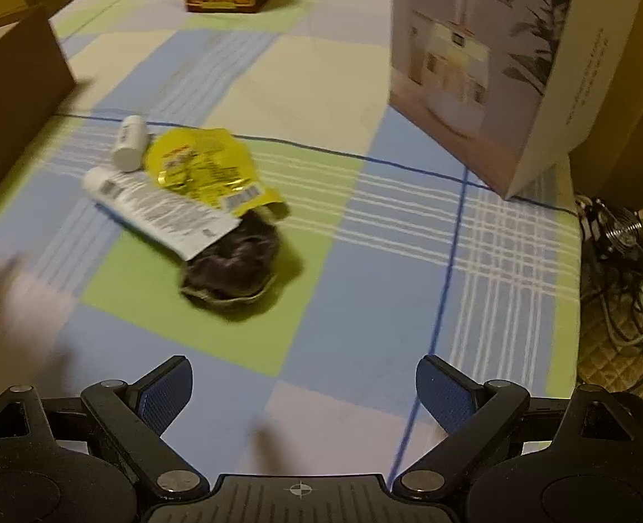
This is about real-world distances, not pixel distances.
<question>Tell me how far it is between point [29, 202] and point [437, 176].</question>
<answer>0.333 metres</answer>
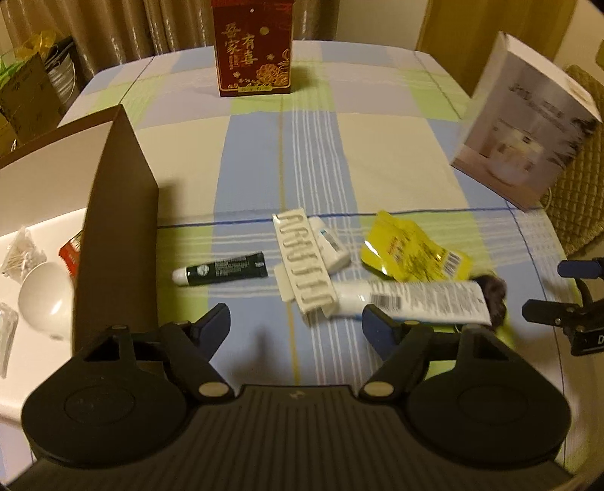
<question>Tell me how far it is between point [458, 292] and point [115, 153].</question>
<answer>0.285 metres</answer>
